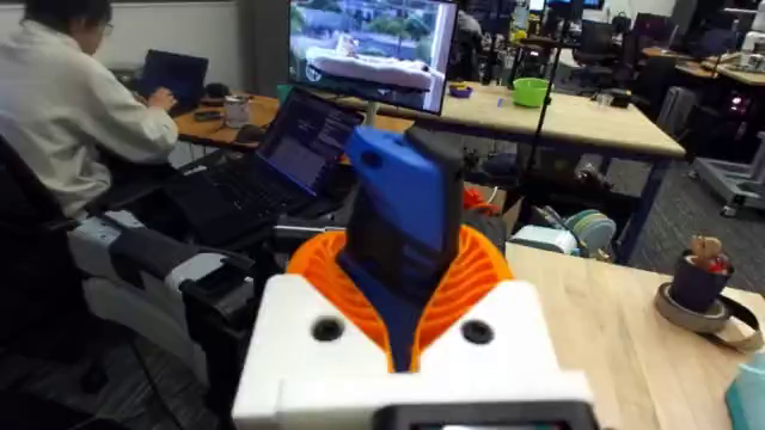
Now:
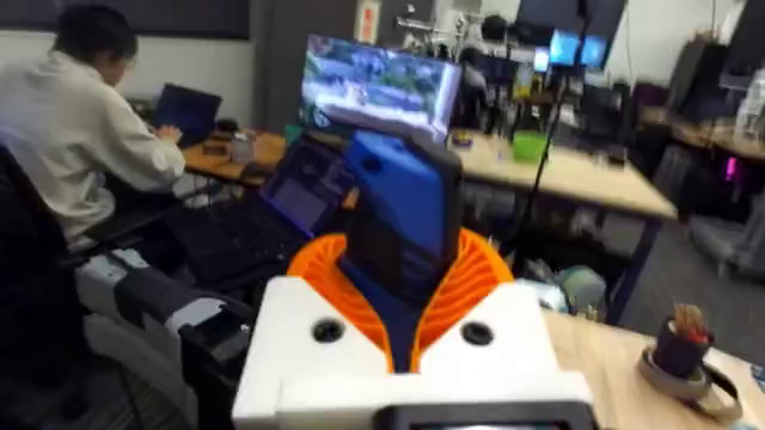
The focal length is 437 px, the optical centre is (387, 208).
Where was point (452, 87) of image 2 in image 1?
[447, 29]
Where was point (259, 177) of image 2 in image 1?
[255, 140]
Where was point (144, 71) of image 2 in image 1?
[123, 37]
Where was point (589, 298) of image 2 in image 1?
[600, 240]
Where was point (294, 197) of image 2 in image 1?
[292, 156]
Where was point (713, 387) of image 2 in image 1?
[732, 320]
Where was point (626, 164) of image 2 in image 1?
[630, 105]
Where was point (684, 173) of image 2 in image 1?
[689, 110]
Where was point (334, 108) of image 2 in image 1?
[325, 61]
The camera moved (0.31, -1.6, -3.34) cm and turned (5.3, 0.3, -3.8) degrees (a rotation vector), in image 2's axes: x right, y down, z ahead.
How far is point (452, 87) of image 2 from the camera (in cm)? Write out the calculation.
Same point in image 1: (447, 29)
Lens distortion: small
With the camera's turn undone = (447, 29) rotated by (-5.3, -0.3, 3.8) degrees = (453, 79)
Parallax in y = 79 - 87 = -8 px, too small to triangulate
Estimated depth ≈ 163.0 cm
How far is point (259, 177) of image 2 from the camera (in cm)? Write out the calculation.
Same point in image 1: (255, 140)
Lens distortion: small
With the camera's turn undone = (255, 140) rotated by (-5.3, -0.3, 3.8) degrees = (257, 172)
Parallax in y = 172 - 177 = -5 px, too small to triangulate
Estimated depth ≈ 184.1 cm
